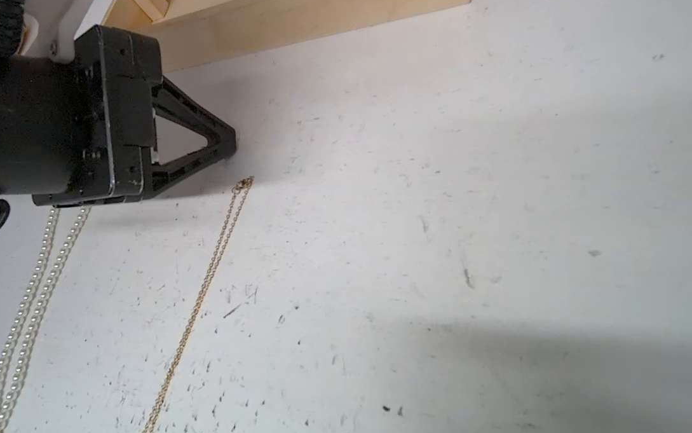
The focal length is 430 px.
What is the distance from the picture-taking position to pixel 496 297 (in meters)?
0.178

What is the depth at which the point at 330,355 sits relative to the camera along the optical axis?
19.4 centimetres

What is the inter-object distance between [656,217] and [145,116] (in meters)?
0.208

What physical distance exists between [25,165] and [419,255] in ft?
0.561

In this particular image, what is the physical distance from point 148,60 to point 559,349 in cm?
20.0

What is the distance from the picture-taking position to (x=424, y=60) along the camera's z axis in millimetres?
249

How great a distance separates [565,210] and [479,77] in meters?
0.083

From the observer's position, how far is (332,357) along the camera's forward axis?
0.193m

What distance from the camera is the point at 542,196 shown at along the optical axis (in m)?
0.189

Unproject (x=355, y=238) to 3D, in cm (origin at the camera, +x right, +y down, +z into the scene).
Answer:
(0.4, 1.0, 21.5)

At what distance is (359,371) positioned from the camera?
0.185 meters

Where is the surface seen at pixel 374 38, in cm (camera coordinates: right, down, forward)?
(1.7, -10.5, 27.5)

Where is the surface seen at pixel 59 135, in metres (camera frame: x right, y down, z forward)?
(-0.121, -0.032, 0.174)

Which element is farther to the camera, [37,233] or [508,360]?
[37,233]

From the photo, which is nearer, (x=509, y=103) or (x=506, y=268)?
(x=506, y=268)

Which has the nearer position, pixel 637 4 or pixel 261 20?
pixel 637 4

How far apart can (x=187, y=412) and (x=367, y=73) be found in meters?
0.203

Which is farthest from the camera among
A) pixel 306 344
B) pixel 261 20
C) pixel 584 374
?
pixel 261 20

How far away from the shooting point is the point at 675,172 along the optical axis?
17.4cm

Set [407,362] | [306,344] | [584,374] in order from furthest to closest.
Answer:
[306,344] → [407,362] → [584,374]

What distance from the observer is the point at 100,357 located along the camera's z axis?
247 mm

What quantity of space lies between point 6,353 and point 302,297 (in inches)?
9.04

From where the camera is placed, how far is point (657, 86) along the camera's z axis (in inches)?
7.54
